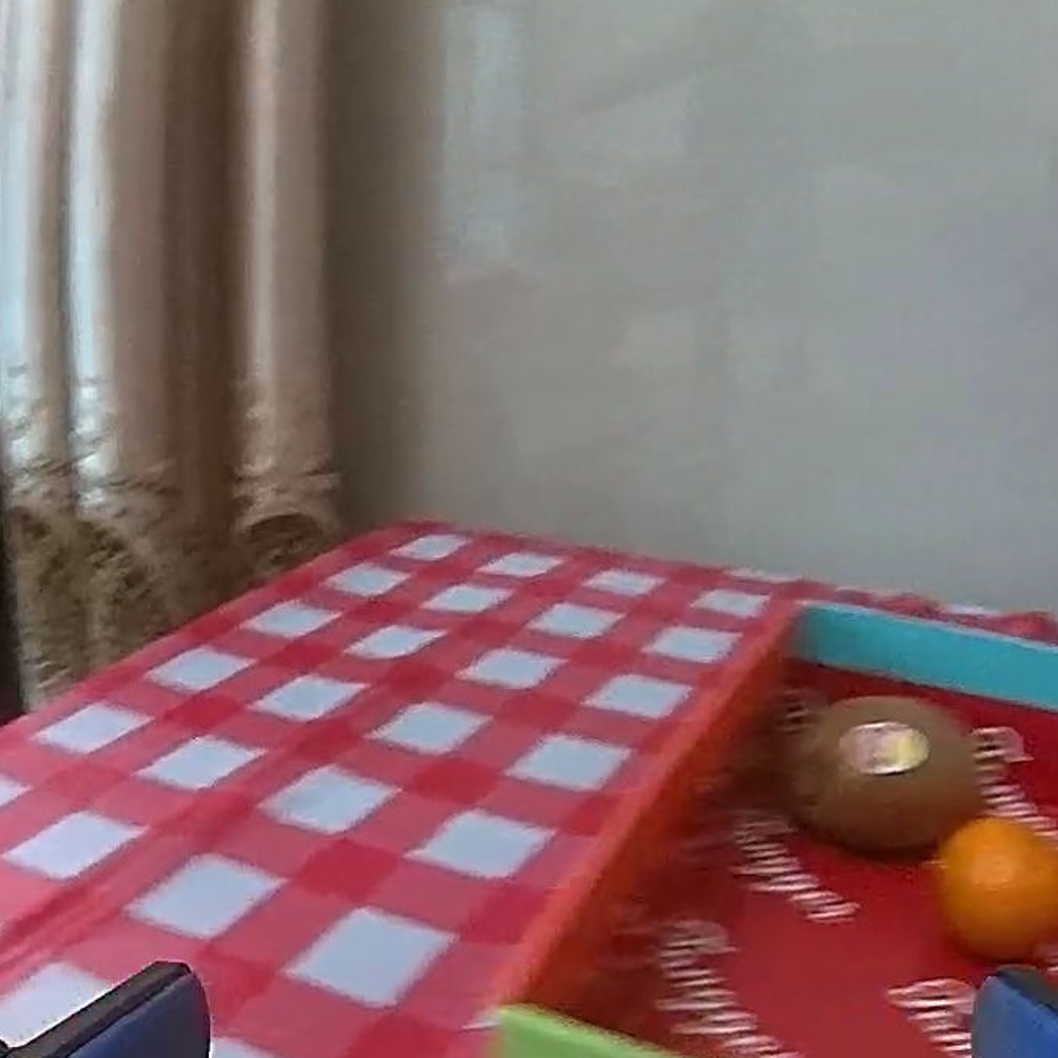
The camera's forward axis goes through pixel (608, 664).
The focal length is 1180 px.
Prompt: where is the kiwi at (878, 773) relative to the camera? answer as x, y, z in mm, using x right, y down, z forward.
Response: (83, 23, 337)

